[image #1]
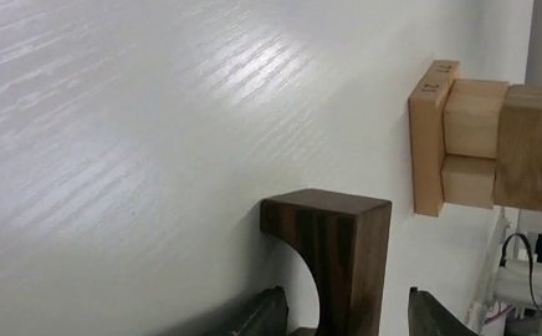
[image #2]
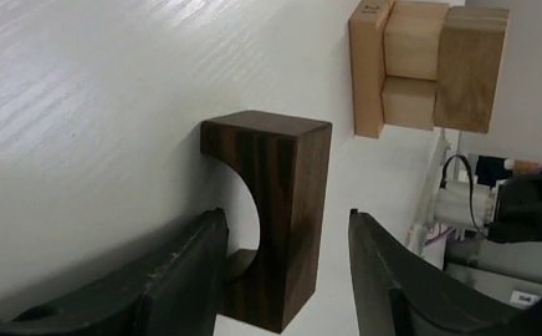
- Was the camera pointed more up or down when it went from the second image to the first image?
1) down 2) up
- 2)
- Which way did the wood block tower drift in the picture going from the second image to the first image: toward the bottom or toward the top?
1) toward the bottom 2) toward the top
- 1)
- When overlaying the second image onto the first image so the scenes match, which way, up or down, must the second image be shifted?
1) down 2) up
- 1)
